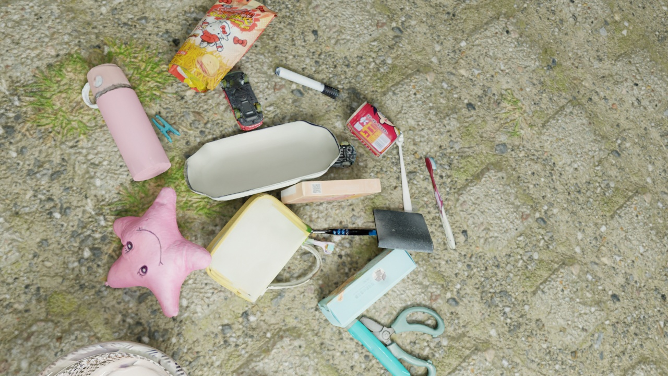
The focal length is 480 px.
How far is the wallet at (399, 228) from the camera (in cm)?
86.2
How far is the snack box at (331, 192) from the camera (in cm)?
83.6
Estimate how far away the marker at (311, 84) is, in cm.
92.8
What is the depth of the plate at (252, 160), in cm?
82.6
